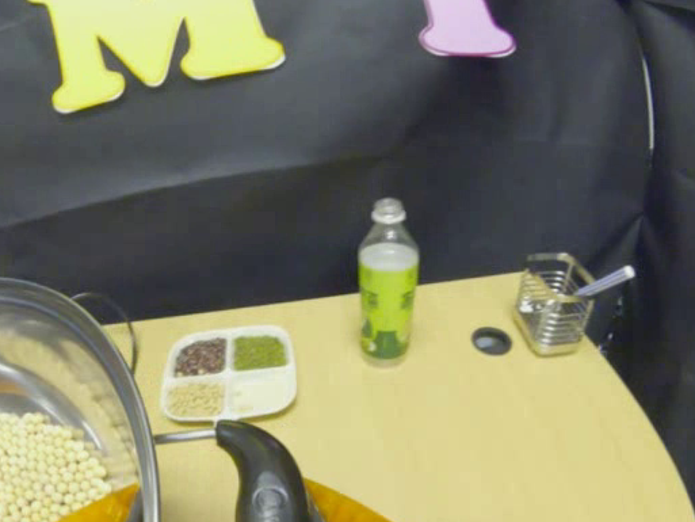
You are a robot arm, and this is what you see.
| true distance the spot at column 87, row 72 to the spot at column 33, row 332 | 22.1 in |
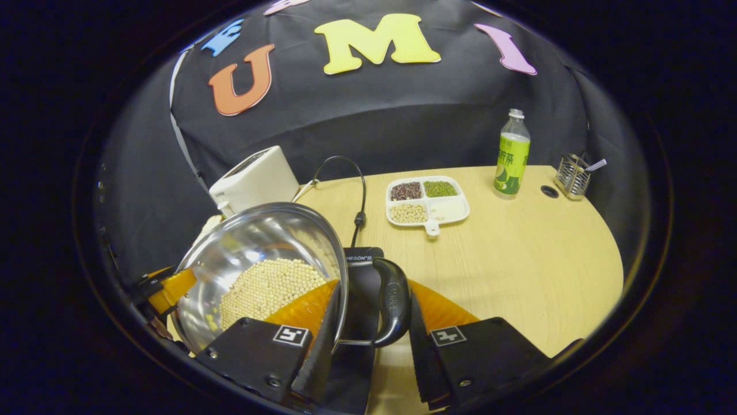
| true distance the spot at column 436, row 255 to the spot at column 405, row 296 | 7.0 in |
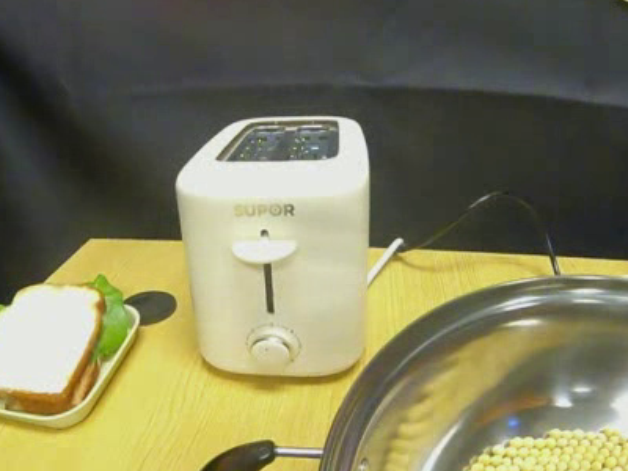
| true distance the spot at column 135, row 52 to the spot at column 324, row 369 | 18.2 in |
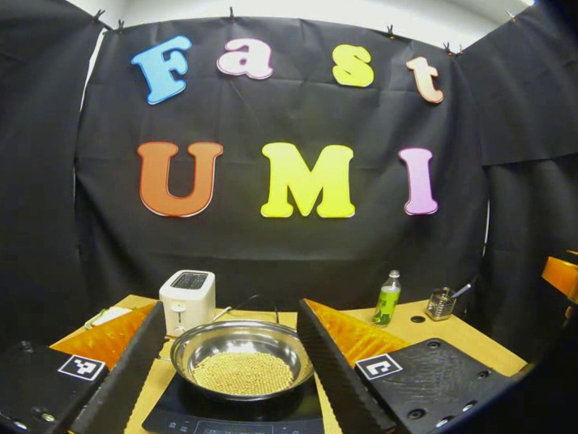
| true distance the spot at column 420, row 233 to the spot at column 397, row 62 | 34.8 in |
